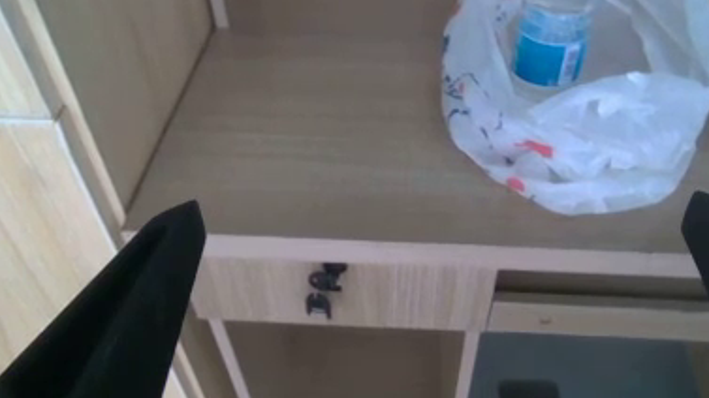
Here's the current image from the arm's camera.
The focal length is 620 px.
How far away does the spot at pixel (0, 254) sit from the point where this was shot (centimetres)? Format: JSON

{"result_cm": 55.4}

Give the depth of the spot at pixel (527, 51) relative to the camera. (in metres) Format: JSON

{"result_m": 0.538}

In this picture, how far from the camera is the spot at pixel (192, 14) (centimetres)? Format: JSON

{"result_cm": 66.8}

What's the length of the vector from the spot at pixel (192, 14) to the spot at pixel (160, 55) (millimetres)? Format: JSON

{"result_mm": 96}

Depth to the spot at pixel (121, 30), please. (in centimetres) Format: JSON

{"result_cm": 52.1}

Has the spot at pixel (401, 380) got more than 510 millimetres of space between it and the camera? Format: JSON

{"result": true}

